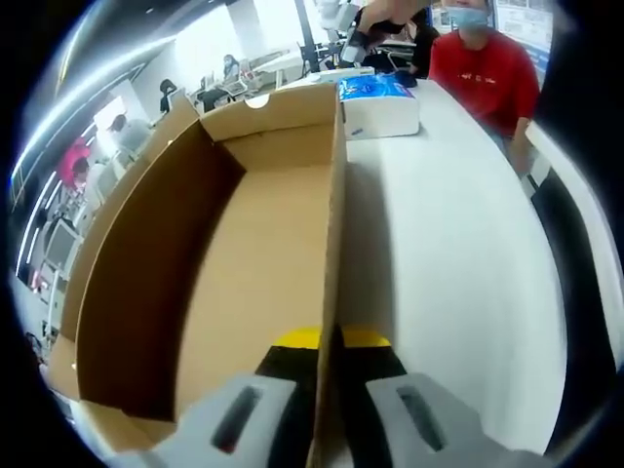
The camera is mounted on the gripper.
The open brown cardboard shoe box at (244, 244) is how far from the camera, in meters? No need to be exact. About 0.17 m.
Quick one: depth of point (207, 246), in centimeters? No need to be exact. Looks like 17 cm.
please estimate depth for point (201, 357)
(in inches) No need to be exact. 5 in from the camera.
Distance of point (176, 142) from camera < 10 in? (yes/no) yes
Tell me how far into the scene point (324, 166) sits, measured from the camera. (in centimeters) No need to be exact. Around 21 cm.
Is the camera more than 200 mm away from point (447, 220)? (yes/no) no
